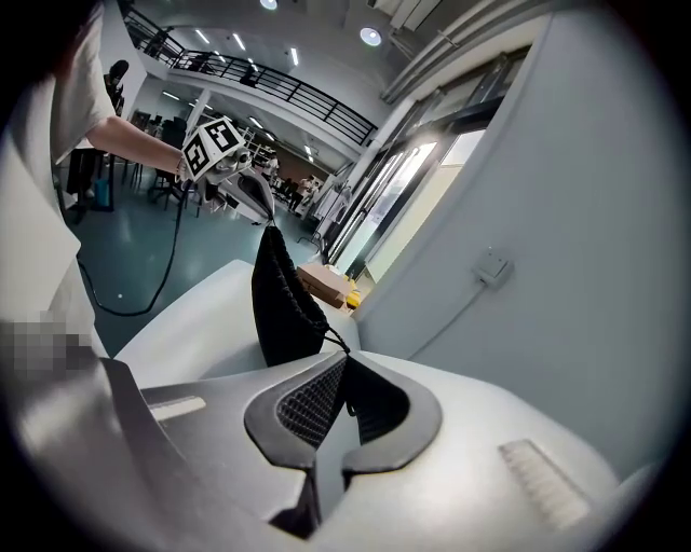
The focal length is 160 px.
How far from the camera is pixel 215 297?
405 millimetres

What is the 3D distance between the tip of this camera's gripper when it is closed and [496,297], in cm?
45.1

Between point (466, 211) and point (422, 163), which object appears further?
point (422, 163)

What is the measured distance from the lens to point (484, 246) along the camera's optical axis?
1.324ft

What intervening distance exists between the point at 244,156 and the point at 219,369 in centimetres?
42.6

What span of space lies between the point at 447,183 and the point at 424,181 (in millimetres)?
348

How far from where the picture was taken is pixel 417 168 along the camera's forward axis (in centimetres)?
162.0

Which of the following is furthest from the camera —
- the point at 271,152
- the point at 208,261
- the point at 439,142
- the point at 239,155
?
the point at 271,152

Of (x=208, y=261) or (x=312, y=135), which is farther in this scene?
(x=312, y=135)

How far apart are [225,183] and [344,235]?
2769 mm

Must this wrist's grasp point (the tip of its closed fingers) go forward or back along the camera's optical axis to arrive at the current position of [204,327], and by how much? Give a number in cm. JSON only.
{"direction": "forward", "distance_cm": 20.7}

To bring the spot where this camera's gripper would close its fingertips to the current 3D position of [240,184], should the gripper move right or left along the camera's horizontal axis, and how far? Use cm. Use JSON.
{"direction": "left", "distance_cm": 17.3}

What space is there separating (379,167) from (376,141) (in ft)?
4.95

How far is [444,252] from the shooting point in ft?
1.74

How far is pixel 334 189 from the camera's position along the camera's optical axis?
3283 mm

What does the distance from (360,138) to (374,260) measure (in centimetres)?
508.0

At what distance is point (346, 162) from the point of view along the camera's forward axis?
188.97 inches

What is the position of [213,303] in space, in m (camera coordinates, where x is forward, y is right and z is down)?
(0.383, -0.378, 0.094)

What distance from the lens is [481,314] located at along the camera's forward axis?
1.131 feet

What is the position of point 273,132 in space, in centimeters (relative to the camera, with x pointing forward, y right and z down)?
(416.7, -240.7, -464.9)

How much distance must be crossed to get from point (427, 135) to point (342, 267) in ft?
7.48

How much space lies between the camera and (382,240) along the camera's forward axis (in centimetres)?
172.8

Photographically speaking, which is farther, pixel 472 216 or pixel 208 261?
pixel 208 261

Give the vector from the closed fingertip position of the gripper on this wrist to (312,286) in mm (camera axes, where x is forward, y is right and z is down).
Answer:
(694, -159, 26)

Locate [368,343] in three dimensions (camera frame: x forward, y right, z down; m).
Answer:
(0.651, 0.098, 0.311)

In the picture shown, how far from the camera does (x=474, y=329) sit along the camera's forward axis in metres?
0.34

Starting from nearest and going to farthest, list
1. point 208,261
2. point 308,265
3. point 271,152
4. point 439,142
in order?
point 308,265
point 439,142
point 208,261
point 271,152
